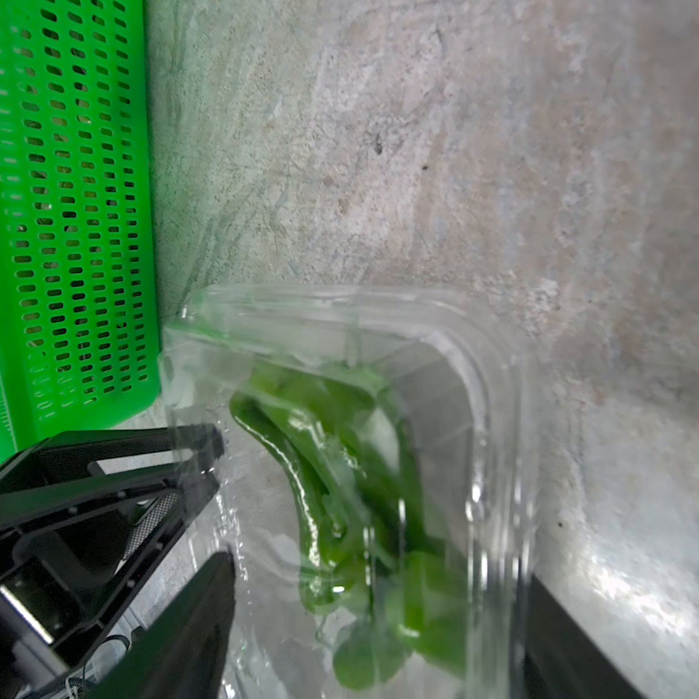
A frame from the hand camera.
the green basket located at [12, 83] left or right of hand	left
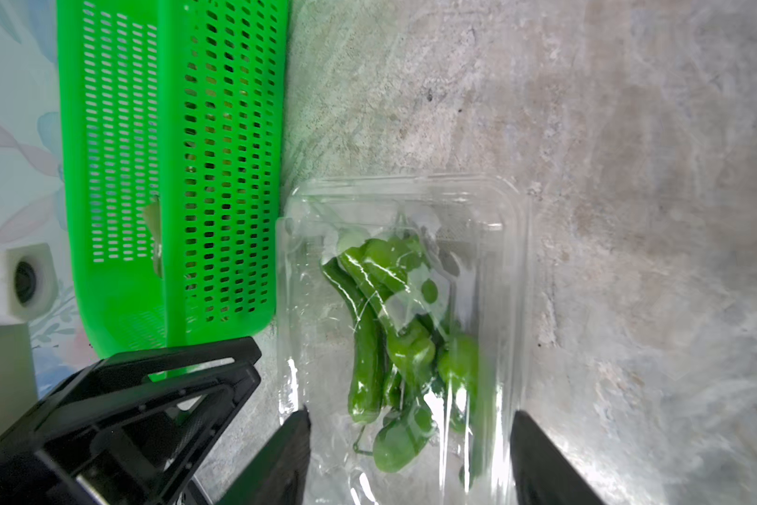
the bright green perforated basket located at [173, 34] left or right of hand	left
